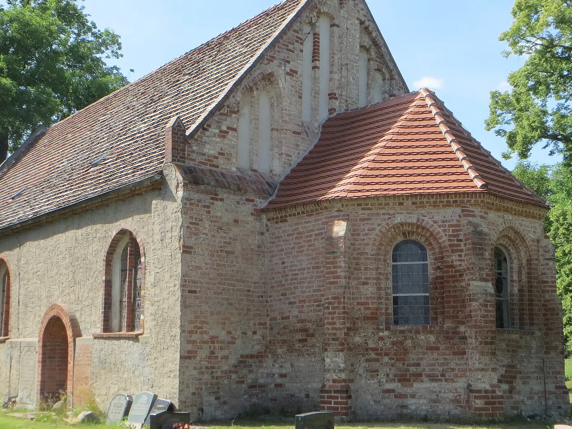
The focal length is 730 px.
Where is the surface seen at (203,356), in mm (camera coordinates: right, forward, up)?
(-1683, 15117, -2923)

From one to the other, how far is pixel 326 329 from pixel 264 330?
1.90 meters

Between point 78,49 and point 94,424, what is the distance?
25.7m

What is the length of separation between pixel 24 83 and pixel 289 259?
22.6 metres

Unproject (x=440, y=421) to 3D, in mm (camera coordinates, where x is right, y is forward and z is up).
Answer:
(2936, 13841, -3921)

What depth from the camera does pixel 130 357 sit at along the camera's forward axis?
52.5 ft

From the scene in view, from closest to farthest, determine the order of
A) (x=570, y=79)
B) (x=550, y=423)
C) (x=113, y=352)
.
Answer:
(x=550, y=423) → (x=113, y=352) → (x=570, y=79)

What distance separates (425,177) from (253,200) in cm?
397

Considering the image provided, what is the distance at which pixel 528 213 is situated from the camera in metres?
16.0

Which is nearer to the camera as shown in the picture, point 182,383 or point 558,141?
point 182,383

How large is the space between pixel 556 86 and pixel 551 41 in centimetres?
159

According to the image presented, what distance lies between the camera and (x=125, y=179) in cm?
1681

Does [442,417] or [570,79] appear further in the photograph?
[570,79]

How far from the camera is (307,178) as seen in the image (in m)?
16.8

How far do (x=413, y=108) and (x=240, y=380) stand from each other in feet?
24.2

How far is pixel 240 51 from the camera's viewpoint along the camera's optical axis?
61.9 ft

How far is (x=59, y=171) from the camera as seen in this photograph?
22.1 meters

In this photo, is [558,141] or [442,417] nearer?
[442,417]

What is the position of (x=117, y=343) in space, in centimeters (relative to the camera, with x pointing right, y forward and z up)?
(-378, 1648, -287)

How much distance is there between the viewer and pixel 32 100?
3220 centimetres

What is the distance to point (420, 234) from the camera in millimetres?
14997

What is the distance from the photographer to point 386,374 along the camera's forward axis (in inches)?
571

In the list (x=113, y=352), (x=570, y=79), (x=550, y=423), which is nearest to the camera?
(x=550, y=423)
